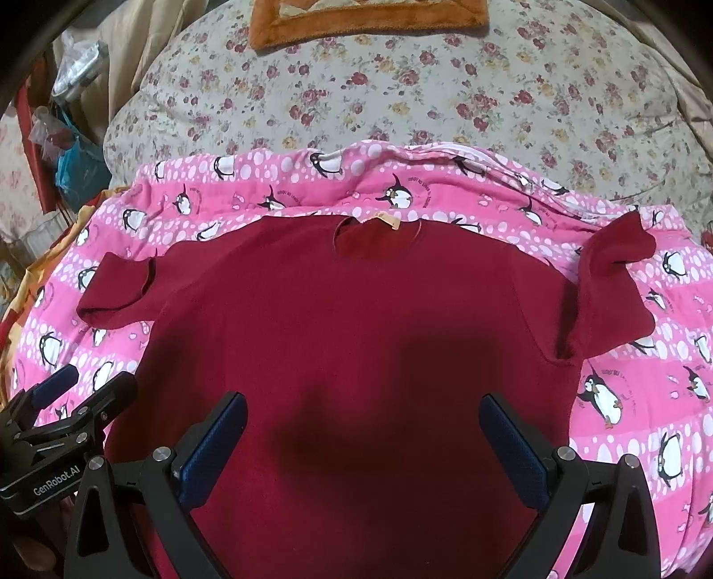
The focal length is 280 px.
the surface at (x=497, y=315) camera depth (inches):
8
the surface at (x=486, y=425) camera depth (inches):
4
the surface at (x=321, y=85) camera depth (inches):
12
the surface at (x=380, y=548) camera depth (inches):
4
the surface at (x=211, y=188) camera depth (inches):
15
